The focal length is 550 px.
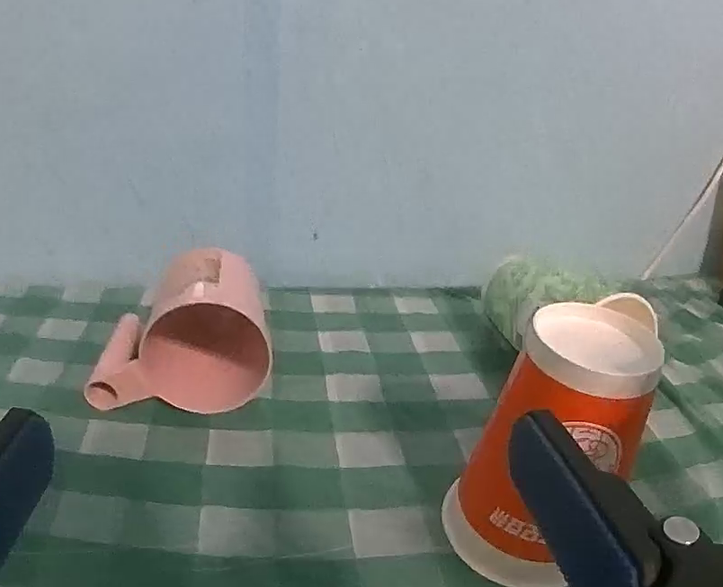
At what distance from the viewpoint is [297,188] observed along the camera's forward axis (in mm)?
440

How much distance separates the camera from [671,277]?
1.857ft

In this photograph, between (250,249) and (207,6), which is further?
(250,249)

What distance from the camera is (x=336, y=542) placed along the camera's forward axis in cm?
23.6

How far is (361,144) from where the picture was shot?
1.431ft

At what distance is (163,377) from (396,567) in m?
0.17

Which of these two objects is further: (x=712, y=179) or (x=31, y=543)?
(x=712, y=179)

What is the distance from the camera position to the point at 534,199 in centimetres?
49.4

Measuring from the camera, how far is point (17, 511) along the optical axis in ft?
0.25

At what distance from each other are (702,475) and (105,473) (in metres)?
0.34

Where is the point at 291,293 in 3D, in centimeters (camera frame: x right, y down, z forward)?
(-5.9, 0.0, 46.6)

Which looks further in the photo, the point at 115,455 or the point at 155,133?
the point at 155,133

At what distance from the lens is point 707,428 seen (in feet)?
1.07

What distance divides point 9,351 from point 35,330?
1.34 inches

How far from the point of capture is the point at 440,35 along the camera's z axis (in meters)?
0.41

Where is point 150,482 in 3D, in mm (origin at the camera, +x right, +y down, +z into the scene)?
(-102, 97, 252)

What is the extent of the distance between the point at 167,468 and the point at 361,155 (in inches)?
11.31

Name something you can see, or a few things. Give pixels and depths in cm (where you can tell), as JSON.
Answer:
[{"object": "green checked tablecloth", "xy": [282, 509], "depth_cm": 25.1}, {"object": "orange paper cup", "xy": [522, 409]}, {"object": "pink mug", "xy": [206, 356], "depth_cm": 35.6}]
